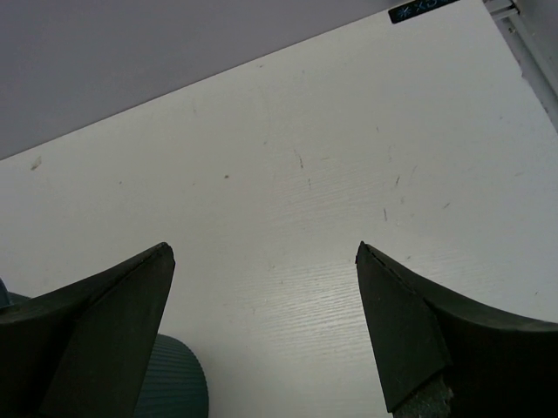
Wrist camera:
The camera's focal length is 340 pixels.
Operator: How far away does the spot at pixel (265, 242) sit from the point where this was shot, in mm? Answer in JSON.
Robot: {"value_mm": 426}
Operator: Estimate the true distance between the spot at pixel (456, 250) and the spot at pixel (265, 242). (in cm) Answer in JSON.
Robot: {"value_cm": 21.3}
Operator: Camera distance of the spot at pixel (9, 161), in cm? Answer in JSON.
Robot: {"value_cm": 73.7}
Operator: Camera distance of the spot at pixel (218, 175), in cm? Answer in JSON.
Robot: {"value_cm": 49.9}
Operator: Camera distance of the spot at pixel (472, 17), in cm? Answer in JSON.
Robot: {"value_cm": 44.8}
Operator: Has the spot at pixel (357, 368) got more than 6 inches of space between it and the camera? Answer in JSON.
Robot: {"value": true}
